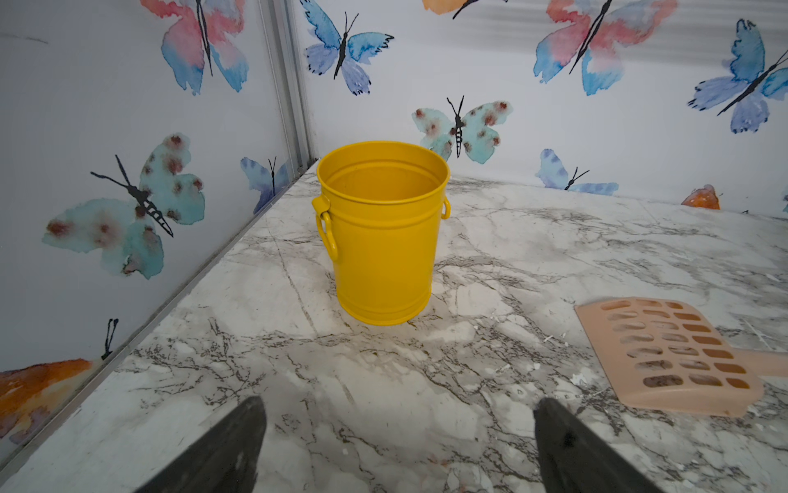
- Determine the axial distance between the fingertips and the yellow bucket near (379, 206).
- 10.0 centimeters.
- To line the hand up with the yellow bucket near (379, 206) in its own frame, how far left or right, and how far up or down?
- Left by 1.1 centimeters and up by 3.4 centimeters.
